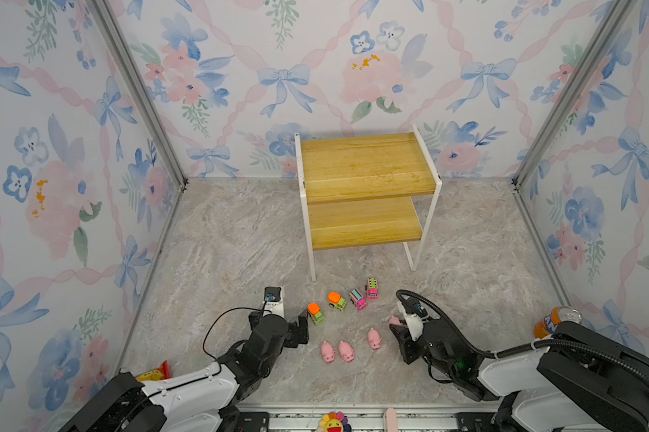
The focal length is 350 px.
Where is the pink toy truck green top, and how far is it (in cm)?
(373, 291), 93.3 cm
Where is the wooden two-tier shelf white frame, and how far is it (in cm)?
(352, 184), 76.1 cm
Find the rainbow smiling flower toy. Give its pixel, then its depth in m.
(334, 429), 0.751 m
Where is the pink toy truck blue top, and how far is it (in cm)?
(356, 296), 92.2 cm
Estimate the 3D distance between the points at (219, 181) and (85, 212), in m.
0.49
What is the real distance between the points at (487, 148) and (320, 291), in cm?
71.9
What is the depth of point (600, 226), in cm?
89.6
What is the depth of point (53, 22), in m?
0.69
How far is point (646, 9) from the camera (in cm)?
76.9
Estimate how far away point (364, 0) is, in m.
0.83
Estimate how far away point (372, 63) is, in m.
0.95
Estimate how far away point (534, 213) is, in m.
1.18
